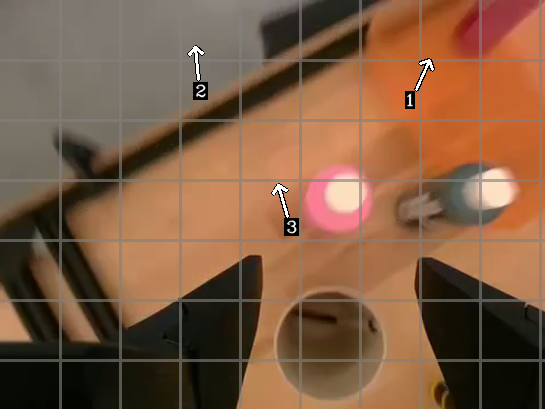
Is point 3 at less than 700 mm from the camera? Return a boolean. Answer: true
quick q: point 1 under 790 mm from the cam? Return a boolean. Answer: true
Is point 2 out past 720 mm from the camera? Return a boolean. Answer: true
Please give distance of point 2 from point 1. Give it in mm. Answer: about 1069 mm
